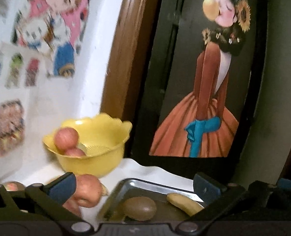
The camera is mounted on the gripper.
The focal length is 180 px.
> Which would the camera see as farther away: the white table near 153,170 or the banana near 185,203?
white table
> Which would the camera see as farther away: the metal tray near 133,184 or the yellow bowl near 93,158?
metal tray
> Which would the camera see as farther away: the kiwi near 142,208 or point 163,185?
point 163,185
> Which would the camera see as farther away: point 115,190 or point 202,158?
point 202,158
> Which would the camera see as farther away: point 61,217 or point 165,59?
point 165,59
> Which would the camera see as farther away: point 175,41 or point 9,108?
point 175,41
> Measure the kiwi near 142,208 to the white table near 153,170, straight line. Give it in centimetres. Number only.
23.3
